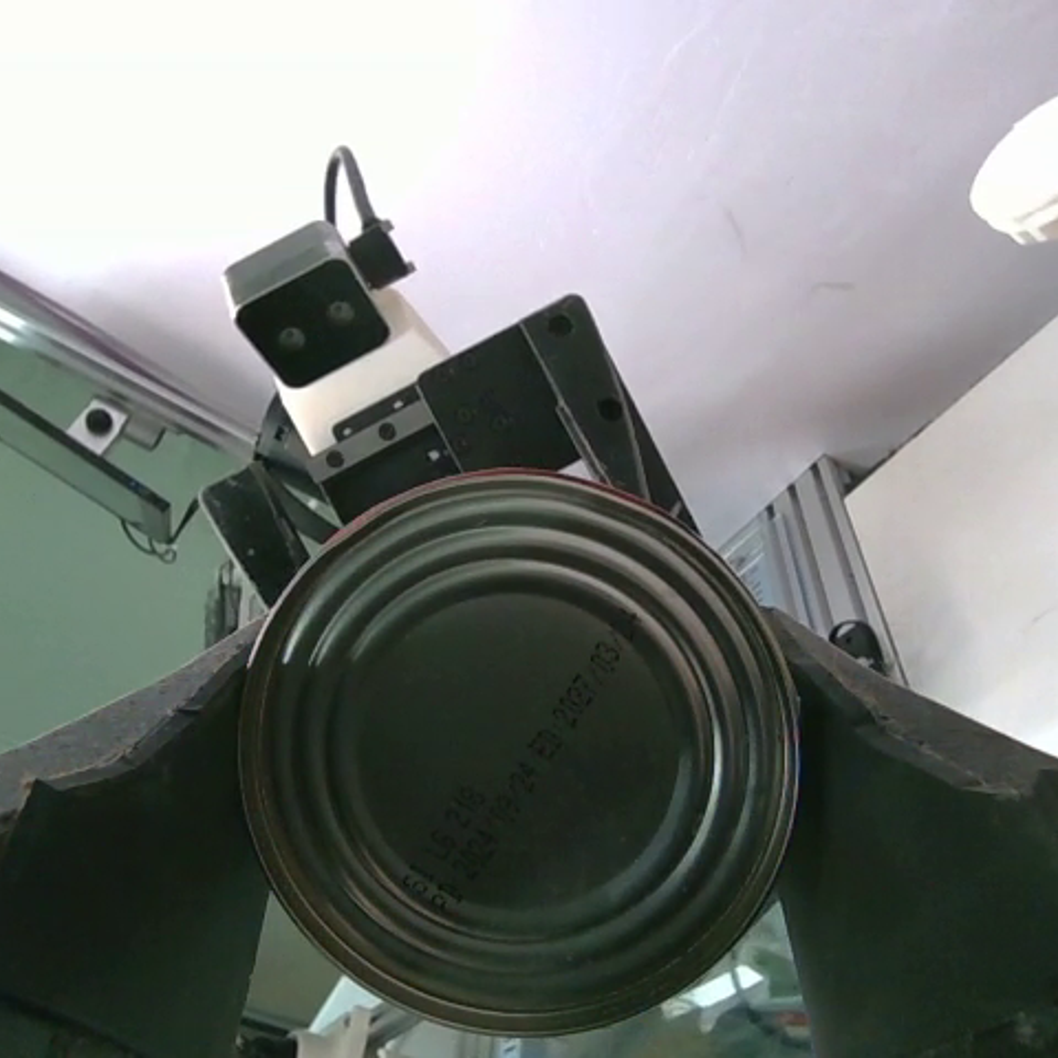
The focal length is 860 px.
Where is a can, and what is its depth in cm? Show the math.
Location: (521, 710)
Opposite edges: (241, 753), (796, 753)
Size in pixels = 796 - 241 = 555 px
True size ≈ 6.8 cm
Depth = focal length · true size / size in pixels = 860 · 6.8 / 555 = 10.5 cm
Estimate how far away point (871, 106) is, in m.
0.602
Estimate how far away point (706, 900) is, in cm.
10.2
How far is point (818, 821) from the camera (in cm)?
10.8
